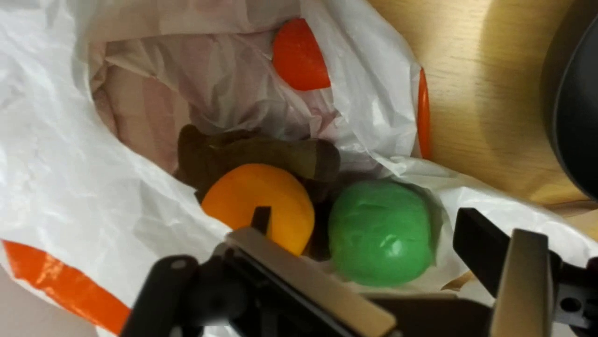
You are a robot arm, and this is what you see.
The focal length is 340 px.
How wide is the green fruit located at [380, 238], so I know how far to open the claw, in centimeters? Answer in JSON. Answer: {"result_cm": 7.1}
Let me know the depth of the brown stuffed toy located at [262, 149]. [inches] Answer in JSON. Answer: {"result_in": 9.5}
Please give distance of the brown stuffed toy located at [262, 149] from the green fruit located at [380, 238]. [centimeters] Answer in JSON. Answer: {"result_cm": 10.1}
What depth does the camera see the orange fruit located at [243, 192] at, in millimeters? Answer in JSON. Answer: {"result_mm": 206}
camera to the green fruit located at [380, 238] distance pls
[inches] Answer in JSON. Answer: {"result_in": 8.9}
